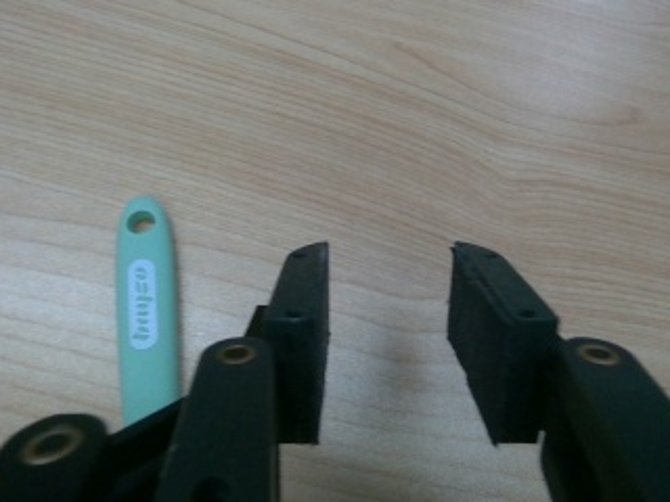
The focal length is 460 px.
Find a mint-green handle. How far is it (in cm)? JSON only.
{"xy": [145, 256], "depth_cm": 12.4}
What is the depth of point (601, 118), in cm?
17.3
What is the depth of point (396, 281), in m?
0.137
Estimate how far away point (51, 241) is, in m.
0.129
